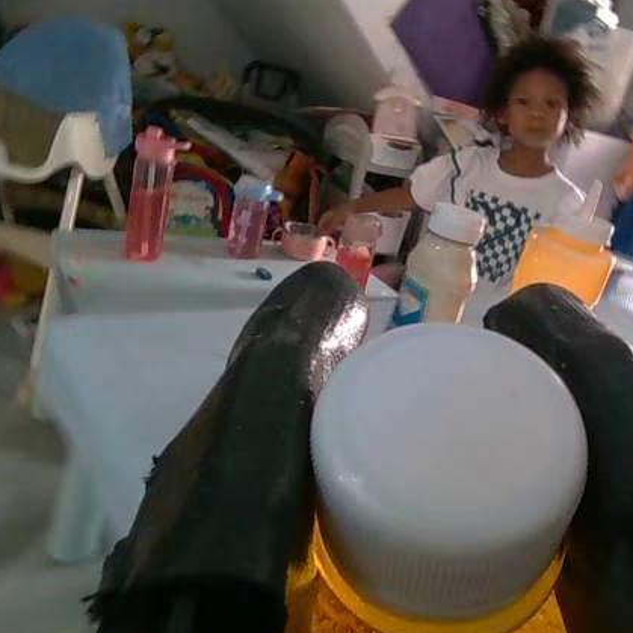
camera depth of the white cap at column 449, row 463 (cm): 6.0
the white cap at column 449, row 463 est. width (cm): 2.8
